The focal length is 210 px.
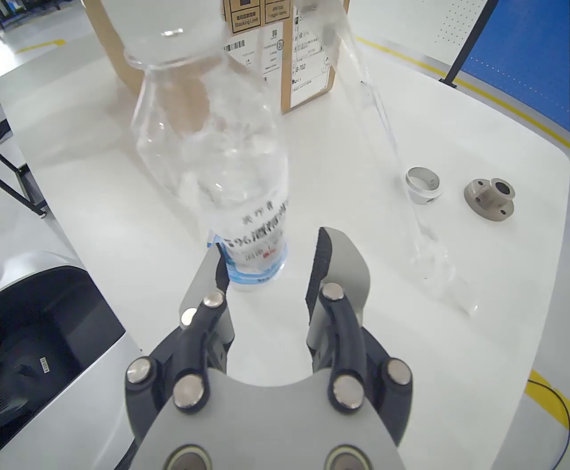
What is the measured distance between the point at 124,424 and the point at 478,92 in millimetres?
2401

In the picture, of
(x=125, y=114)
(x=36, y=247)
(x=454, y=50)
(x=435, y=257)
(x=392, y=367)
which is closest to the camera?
(x=392, y=367)

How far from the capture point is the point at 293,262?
0.649 ft

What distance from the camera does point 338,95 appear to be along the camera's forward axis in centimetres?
33.4

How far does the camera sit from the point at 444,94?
0.339 m

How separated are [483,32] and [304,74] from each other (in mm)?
1815

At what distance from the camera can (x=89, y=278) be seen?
1.795 feet

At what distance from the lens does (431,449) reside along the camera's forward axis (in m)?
0.134

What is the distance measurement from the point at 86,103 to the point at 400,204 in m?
0.485

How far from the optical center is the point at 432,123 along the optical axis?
304mm

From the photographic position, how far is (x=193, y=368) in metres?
0.061

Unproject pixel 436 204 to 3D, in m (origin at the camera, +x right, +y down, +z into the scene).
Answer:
(0.184, -0.035, 0.234)

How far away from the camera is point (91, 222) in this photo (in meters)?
0.219

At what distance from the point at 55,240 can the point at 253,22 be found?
1.257 metres

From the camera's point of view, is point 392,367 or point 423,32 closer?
point 392,367

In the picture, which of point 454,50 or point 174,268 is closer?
point 174,268

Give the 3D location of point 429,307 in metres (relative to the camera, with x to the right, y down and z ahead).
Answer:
(0.135, 0.063, 0.180)
